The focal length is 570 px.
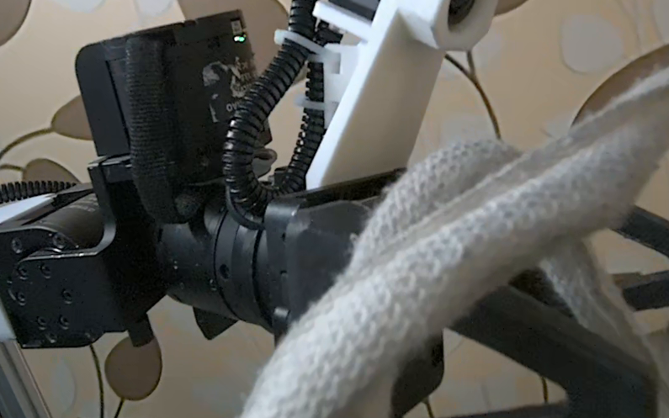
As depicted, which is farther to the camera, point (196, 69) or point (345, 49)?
point (196, 69)

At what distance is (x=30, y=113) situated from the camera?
633 millimetres

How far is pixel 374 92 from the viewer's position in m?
0.18

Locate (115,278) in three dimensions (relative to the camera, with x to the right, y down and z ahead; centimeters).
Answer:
(-8.9, 2.6, 23.7)

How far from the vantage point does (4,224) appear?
267 millimetres

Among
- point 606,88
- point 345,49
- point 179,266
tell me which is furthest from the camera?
point 606,88

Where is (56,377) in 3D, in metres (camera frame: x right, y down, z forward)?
(-0.349, 0.197, 0.732)

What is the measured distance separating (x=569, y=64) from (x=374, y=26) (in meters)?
0.48

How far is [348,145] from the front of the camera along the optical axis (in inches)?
7.26

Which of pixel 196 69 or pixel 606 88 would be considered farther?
pixel 606 88

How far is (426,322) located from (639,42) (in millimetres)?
597

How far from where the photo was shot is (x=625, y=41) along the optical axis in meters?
0.57

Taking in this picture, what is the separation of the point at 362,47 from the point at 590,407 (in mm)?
112

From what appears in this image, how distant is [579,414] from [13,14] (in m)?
0.67

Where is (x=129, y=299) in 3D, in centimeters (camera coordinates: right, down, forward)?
(-8.5, 3.5, 24.1)

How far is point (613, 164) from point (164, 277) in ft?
0.65

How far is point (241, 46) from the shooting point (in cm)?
22.3

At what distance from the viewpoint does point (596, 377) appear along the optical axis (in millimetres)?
114

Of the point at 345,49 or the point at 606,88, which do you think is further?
the point at 606,88

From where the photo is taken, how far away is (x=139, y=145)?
22.2cm

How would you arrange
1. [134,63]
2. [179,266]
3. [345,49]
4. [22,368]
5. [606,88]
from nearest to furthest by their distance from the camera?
[345,49], [134,63], [179,266], [606,88], [22,368]

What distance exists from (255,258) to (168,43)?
8.2 cm

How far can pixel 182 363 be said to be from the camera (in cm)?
71.6
